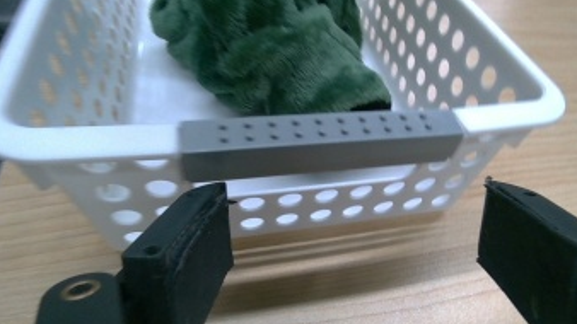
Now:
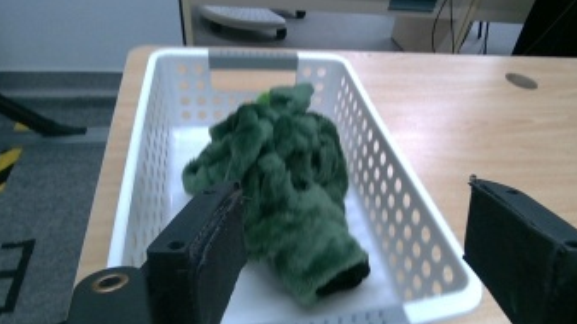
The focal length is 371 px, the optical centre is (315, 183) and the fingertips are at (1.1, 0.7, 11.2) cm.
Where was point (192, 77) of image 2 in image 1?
out of view
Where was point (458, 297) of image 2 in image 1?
[530, 106]
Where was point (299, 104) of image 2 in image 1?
out of view
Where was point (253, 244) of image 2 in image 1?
[238, 69]
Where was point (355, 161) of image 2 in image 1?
[365, 1]
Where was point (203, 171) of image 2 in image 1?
[175, 2]
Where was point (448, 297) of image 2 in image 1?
[515, 105]
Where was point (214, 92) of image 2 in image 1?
out of view
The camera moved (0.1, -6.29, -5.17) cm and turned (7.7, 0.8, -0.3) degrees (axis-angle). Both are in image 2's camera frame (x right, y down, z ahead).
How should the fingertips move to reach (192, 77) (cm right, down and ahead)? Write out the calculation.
In image 1: out of view, so can't triangulate
Depth by eye ~ 32.5 cm
Right of the camera = (x - centre x) * depth / focal length = (192 - 315) * 32.5 / 371 = -10.8 cm
Down from the camera = (y - centre y) * depth / focal length = (77 - 183) * 32.5 / 371 = -9.3 cm
From the fingertips = (right, down, depth) - fingertips = (-10.8, -9.3, 32.5) - (1.1, 0.7, 11.2) = (-11.9, -10.0, 21.3) cm
Between the fingers? no
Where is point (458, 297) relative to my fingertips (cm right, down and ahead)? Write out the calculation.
In image 1: (530, 106)
Lens distortion: small
With the camera's turn undone = (530, 106) rotated by (-7.7, -0.8, 0.3) degrees = (520, 158)
Disparity in y = 158 - 297 = -139 px
Pixels from centre = 158 - 183 = -25 px
Depth = (focal length * move down - pixels from centre * move ahead) / disparity = (371 * (-6.29) - (-25) * (-5.17)) / (-139) = (-2333.59 - 129.25) / (-139) = -2462.84 / (-139) = 17.7 cm
Right of the camera = (x - centre x) * depth / focal length = (458 - 315) * 17.7 / 371 = 6.8 cm
Down from the camera = (y - centre y) * depth / focal length = (297 - 183) * 17.7 / 371 = 5.4 cm
From the fingertips = (right, down, depth) - fingertips = (6.8, 5.4, 17.7) - (1.1, 0.7, 11.2) = (5.7, 4.7, 6.5) cm
Between the fingers? no
